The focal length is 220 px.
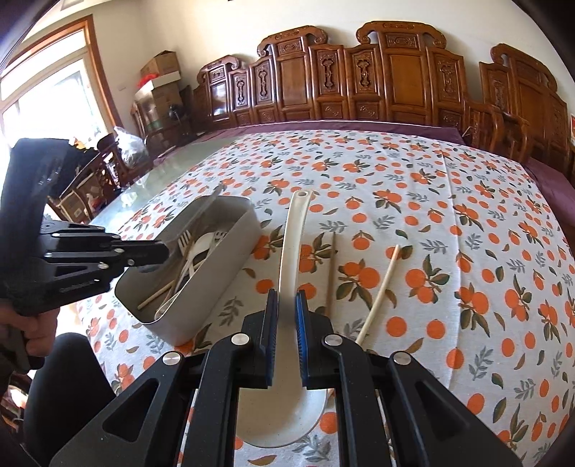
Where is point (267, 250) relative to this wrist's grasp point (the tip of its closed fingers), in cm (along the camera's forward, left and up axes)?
(16.1, 2.5, 2.6)

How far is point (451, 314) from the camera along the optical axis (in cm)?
16.7

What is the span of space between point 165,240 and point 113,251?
0.547 feet

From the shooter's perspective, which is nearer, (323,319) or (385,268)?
(323,319)

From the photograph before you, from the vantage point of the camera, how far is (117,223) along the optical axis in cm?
50.2

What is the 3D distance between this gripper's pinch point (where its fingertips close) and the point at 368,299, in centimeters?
11.6

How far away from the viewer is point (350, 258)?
9.89 inches

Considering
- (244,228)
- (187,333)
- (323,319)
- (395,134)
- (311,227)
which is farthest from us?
(395,134)

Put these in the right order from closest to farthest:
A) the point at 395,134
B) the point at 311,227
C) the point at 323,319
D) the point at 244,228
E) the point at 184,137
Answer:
the point at 323,319, the point at 244,228, the point at 311,227, the point at 395,134, the point at 184,137

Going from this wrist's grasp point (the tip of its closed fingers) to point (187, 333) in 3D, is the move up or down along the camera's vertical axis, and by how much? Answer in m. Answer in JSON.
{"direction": "down", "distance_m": 0.061}

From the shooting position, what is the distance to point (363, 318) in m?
0.194

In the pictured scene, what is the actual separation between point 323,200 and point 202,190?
0.293 meters

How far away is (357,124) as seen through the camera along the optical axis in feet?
3.256

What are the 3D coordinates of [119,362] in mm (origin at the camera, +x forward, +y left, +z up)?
(194, 218, -156)

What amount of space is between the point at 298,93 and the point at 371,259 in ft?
4.447

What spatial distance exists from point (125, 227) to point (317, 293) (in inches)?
20.28

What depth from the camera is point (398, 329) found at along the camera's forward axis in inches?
6.93

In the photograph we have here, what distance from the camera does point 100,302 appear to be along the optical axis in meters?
0.281

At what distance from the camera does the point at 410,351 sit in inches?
6.17

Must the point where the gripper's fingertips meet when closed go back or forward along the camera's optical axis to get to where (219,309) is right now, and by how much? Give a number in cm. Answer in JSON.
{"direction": "forward", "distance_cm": 10.7}

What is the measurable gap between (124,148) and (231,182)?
1.834 m

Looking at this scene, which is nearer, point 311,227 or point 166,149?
point 311,227

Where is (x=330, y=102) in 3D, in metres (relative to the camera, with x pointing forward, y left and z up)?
(1.120, -0.265, 0.838)

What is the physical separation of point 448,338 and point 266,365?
18.5 cm

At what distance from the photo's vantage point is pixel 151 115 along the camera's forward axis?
1.502 m

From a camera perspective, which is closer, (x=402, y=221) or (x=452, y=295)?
(x=452, y=295)

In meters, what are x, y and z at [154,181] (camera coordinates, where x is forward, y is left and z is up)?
(0.673, 0.472, 0.220)
